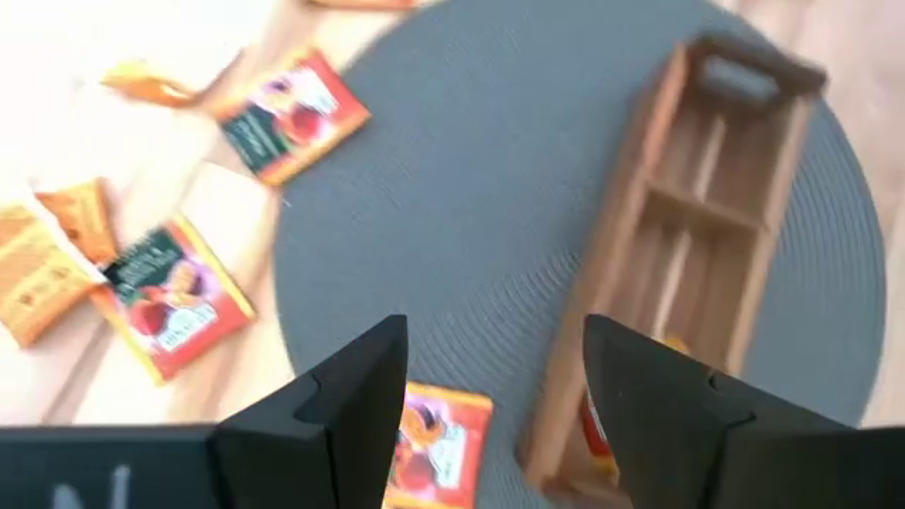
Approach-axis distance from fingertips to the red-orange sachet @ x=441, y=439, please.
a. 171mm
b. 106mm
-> b. 106mm
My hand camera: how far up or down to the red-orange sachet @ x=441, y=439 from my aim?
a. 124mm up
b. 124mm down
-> b. 124mm down
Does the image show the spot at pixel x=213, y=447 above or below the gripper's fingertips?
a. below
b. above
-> a. below
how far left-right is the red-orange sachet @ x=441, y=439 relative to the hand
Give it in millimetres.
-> 18mm left
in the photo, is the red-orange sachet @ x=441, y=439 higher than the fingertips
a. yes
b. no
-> b. no
